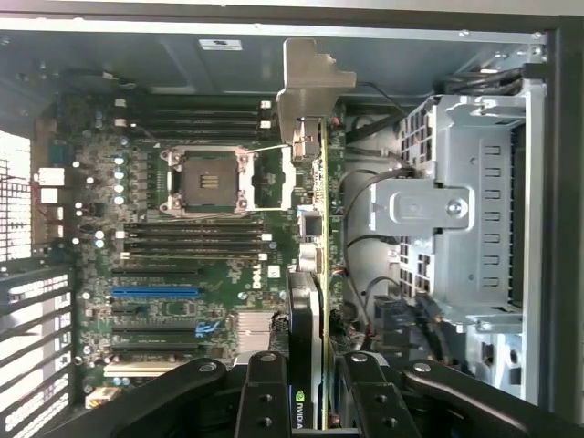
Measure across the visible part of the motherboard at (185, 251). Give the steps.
Real size ≈ 28.6 cm
Edges: (69, 251), (340, 251)
Size in pixels = 340 − 69 = 271 px
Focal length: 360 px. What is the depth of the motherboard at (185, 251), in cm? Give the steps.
Distance = focal length × real size / size in pixels = 360 × 28.6 / 271 = 38.0 cm
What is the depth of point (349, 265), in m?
0.392
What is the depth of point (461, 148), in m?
0.303
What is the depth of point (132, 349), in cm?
37.7
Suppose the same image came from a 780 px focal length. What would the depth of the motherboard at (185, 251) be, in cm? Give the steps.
Distance = focal length × real size / size in pixels = 780 × 28.6 / 271 = 82.3 cm
